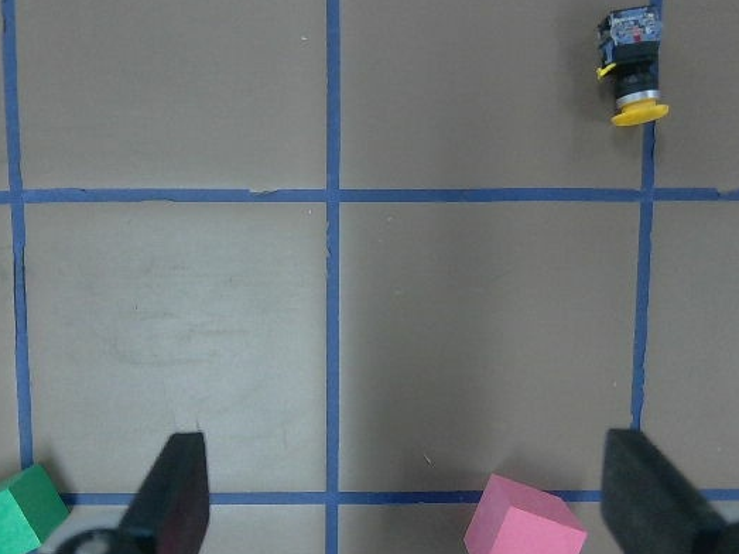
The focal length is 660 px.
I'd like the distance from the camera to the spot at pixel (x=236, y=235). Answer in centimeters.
50.0 cm
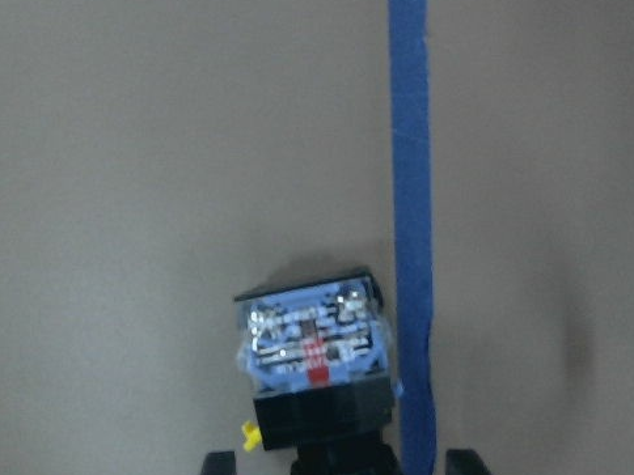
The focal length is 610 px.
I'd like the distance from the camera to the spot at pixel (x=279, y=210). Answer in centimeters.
16.7 cm
